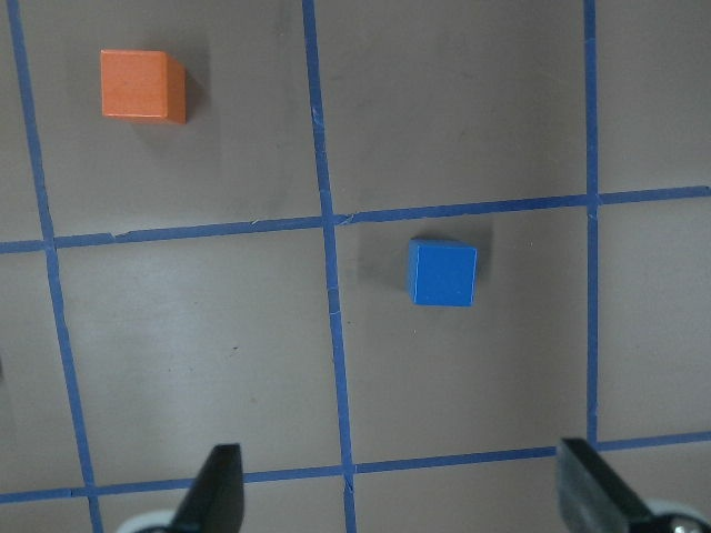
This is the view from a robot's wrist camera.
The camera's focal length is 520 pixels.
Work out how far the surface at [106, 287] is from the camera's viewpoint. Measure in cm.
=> About 46.2 centimeters.
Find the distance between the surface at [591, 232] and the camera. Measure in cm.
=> Maybe 46.7 centimeters.
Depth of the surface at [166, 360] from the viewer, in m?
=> Estimated at 0.474 meters.
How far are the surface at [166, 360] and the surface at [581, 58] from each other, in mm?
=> Straight line: 454 millimeters.
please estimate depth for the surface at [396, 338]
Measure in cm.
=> Approximately 47.7 centimeters.
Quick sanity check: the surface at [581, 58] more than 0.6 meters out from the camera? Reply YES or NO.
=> NO.
